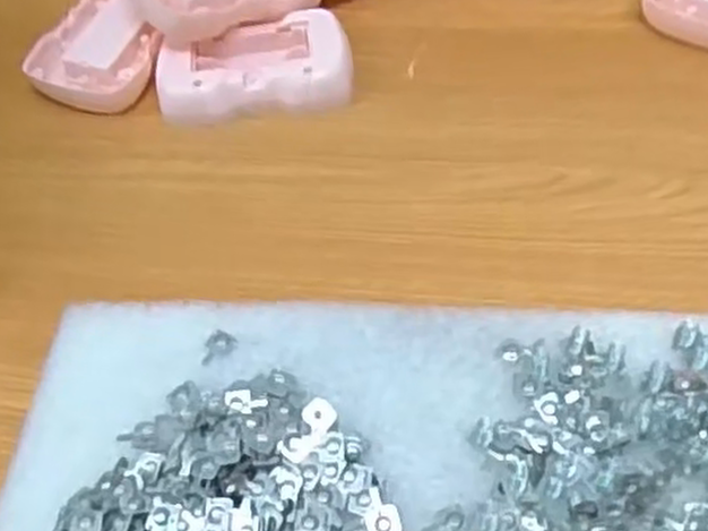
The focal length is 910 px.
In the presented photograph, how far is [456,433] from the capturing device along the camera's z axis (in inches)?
11.65

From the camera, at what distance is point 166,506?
28.3 cm

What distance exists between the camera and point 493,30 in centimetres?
43.7

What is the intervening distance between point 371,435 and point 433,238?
0.311 feet

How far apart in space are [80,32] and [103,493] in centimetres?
23.8

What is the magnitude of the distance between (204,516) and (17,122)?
22.5 cm

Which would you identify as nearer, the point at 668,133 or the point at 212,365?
the point at 212,365

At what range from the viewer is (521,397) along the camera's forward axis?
301 mm

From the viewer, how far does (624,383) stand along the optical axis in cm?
29.7

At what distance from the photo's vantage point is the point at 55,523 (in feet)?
0.934

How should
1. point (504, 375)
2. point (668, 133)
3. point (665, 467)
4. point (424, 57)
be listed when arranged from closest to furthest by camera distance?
point (665, 467) → point (504, 375) → point (668, 133) → point (424, 57)

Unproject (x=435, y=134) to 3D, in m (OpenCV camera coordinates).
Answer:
(0.035, -0.057, 0.394)

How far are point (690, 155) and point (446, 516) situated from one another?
19.3 cm

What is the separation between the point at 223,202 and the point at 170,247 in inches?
1.17

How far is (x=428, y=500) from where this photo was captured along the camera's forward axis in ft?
0.922

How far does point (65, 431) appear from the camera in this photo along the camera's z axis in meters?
0.306

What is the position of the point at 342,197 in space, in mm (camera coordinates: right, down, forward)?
(-5, -28, 375)

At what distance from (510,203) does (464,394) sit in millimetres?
97

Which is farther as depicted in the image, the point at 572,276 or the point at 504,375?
the point at 572,276

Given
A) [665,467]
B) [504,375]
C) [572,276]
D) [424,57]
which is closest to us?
[665,467]

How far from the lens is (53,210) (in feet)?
1.247

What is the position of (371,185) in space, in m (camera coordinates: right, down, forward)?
(0.007, -0.033, 0.378)

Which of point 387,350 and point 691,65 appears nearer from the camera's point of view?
point 387,350
